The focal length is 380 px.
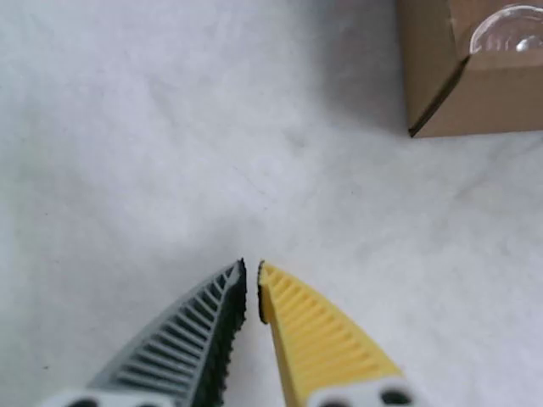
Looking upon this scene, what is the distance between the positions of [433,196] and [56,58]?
0.205m

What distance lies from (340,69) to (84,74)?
0.133 m

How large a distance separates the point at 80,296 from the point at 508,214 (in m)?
0.198

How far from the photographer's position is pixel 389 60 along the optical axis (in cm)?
18.8

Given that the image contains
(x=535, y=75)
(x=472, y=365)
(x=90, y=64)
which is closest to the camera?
(x=535, y=75)

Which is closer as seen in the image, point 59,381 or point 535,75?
point 535,75

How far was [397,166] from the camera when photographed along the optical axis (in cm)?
17.8

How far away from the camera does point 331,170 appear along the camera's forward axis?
7.10 inches

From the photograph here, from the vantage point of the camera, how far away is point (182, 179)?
0.611 feet

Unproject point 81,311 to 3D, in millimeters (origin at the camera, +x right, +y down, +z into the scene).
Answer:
(-89, 50, 179)

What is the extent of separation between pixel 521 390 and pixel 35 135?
252 mm

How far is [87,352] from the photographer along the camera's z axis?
0.176m

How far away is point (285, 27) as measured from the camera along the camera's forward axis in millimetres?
196

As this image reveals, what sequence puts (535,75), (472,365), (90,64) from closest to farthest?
(535,75) → (472,365) → (90,64)

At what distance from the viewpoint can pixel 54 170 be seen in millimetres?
192

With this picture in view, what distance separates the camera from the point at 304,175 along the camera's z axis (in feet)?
0.595

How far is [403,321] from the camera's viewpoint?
0.539ft

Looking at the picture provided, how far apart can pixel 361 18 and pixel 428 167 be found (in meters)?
0.082

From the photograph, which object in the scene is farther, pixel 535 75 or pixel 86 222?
pixel 86 222

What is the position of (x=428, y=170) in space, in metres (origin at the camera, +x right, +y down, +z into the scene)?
(0.071, -0.015, 0.176)

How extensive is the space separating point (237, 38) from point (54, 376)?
0.185 metres

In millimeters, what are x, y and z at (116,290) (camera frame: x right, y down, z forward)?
(-73, 40, 179)
